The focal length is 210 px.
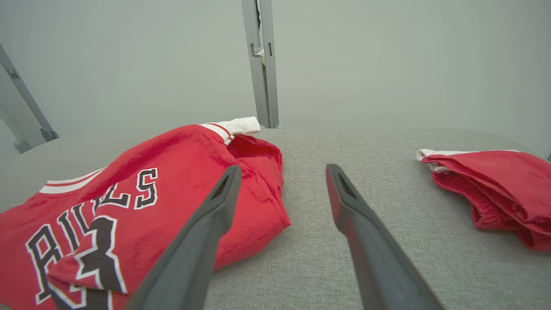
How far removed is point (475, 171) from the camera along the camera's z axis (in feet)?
0.67

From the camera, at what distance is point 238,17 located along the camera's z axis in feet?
1.94

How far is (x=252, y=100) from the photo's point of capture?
71.6 cm

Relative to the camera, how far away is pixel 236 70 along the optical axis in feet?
2.20

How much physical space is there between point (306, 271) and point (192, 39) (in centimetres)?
69.7

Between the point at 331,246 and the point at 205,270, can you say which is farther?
the point at 331,246

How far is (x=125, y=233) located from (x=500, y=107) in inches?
36.83

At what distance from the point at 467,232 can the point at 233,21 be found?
2.217 ft

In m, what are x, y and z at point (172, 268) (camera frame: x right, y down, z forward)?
(-0.030, 0.034, 0.060)

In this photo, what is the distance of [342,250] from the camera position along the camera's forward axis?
193 mm

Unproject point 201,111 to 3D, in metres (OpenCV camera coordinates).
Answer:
(-0.265, -0.148, 0.761)

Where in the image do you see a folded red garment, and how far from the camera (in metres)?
(495, 190), 0.180 metres

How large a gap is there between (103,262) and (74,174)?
28.1 cm

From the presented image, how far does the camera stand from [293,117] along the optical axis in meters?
0.73

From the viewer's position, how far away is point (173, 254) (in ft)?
0.21

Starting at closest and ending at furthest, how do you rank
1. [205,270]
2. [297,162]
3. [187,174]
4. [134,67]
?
[205,270] < [187,174] < [297,162] < [134,67]

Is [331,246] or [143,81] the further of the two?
[143,81]

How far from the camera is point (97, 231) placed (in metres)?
0.16
